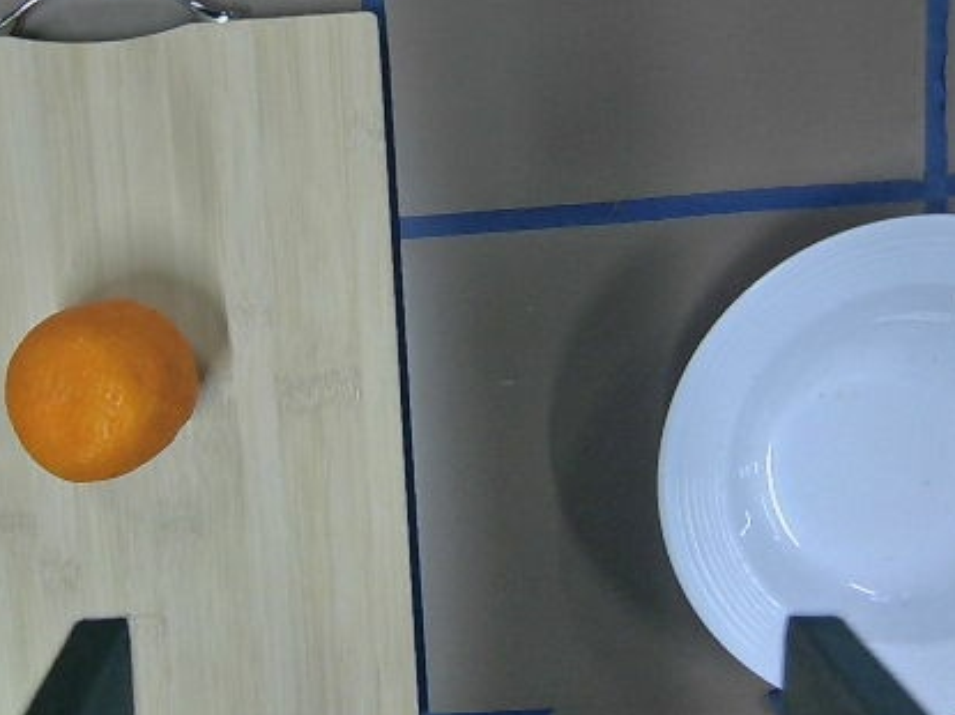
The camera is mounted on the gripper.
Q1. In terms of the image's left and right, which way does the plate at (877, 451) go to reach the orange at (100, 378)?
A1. left

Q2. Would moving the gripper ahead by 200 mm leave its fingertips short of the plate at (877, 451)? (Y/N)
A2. Y

